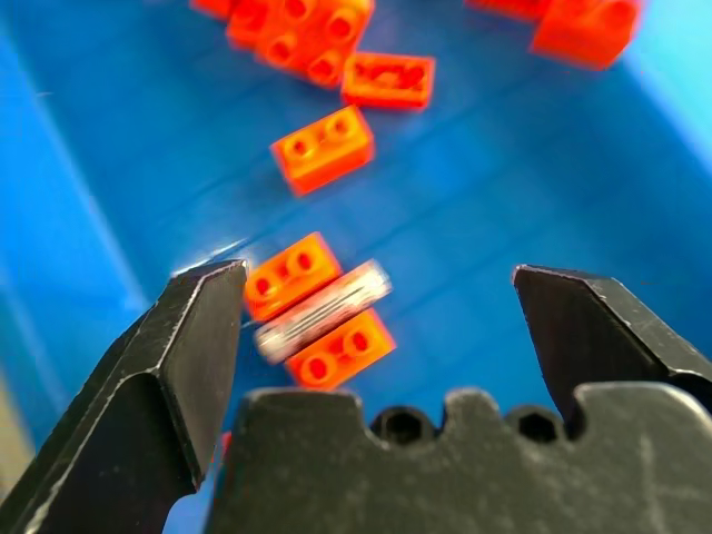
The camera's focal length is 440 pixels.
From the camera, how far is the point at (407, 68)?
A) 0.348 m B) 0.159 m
B)
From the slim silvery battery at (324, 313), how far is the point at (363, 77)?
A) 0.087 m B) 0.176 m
A)
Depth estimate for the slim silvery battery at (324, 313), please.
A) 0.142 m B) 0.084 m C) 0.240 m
A)
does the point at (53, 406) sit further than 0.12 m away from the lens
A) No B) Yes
A)
